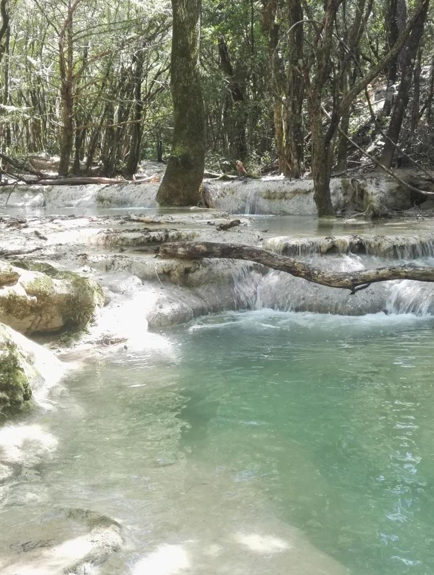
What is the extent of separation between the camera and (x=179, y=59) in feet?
39.9

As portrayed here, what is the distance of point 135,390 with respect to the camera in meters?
4.92

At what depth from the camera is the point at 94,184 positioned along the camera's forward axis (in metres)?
17.4

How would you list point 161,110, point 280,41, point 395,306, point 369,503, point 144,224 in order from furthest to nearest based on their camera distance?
point 161,110 → point 280,41 → point 144,224 → point 395,306 → point 369,503

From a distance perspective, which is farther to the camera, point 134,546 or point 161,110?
point 161,110

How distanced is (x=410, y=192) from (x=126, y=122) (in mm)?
9707

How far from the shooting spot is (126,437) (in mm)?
4049

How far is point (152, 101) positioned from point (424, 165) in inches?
444

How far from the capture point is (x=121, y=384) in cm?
504

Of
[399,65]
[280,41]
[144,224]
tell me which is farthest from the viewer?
[399,65]

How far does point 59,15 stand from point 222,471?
19.2 meters

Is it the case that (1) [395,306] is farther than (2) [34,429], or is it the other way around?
(1) [395,306]

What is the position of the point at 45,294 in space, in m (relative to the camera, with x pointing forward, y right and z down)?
(5.93, -1.70, 0.07)

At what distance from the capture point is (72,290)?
20.4 ft

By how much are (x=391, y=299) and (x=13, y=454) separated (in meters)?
5.26

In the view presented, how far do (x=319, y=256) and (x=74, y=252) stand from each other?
3407 millimetres

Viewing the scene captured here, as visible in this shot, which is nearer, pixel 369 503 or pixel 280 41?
pixel 369 503

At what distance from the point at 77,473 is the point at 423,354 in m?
3.65

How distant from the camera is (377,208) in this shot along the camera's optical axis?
504 inches

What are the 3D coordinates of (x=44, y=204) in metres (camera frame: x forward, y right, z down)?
(17.30, -5.03, -2.45)

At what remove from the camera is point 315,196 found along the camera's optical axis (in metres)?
11.9

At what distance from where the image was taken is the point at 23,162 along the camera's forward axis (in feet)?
66.8

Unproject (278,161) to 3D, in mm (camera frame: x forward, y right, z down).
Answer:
(18849, 1987, -4076)
